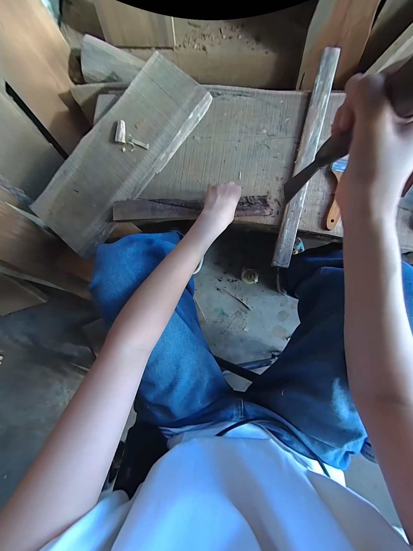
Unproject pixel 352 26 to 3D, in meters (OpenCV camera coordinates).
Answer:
(0.353, -0.602, 0.484)

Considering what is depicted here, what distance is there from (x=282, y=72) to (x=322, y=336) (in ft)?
2.452

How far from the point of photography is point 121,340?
0.255m

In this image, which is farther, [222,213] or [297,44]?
[297,44]

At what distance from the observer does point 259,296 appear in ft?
2.632

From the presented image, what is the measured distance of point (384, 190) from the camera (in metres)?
0.168

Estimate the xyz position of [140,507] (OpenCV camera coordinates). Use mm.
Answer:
(-58, 206, 178)

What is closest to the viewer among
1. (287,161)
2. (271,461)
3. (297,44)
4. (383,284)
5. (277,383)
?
(383,284)

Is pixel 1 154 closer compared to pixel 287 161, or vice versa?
pixel 287 161

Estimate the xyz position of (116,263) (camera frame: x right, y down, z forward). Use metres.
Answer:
(-0.139, -0.018, 0.308)

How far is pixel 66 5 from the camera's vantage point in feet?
1.989

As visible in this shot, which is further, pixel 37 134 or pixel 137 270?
pixel 37 134

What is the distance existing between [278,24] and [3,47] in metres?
0.754

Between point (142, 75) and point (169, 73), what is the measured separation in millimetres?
62

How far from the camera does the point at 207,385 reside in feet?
1.331

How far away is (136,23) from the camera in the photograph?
1.801 ft

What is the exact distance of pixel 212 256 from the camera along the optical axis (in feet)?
2.664

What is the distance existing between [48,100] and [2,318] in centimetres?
88.5

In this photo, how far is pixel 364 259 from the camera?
8.07 inches

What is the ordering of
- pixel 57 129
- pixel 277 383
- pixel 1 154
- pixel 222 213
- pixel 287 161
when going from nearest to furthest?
pixel 222 213 < pixel 277 383 < pixel 287 161 < pixel 1 154 < pixel 57 129

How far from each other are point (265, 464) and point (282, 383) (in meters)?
0.149

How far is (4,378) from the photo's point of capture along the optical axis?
0.927 meters

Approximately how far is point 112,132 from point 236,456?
2.153 feet
